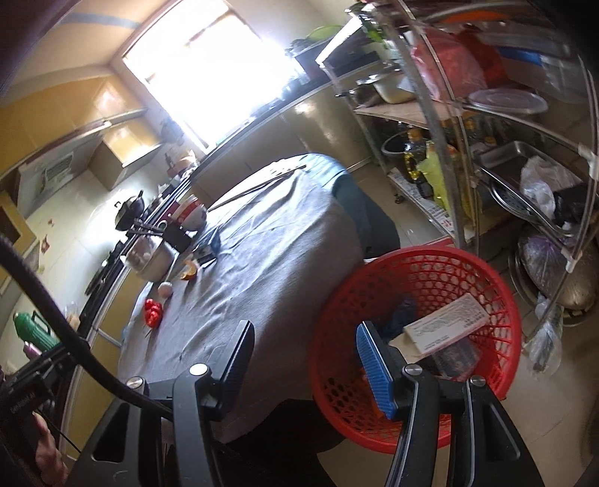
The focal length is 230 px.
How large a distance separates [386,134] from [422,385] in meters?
1.250

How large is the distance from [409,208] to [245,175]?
3.962 feet

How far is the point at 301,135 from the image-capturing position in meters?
1.469

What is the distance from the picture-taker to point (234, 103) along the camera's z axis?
1.756 m

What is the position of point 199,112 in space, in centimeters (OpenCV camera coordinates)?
(-103.0, -150.6, 176.1)

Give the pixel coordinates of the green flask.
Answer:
(32, 332)

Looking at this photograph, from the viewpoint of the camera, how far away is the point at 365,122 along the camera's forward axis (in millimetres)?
927

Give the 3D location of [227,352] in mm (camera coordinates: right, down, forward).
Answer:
(-32, 38, 90)

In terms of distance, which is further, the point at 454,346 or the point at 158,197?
the point at 158,197

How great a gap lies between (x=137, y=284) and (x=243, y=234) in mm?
771

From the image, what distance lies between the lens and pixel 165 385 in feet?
0.227

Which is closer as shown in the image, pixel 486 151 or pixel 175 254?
pixel 486 151

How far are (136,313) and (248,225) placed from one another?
0.588 metres

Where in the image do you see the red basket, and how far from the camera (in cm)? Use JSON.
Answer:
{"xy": [431, 259], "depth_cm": 26.6}

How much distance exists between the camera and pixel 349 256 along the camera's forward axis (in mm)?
309

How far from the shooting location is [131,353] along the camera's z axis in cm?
48.3

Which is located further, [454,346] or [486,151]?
[486,151]

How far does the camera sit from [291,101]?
1.330 metres

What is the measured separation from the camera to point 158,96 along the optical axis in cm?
148.7
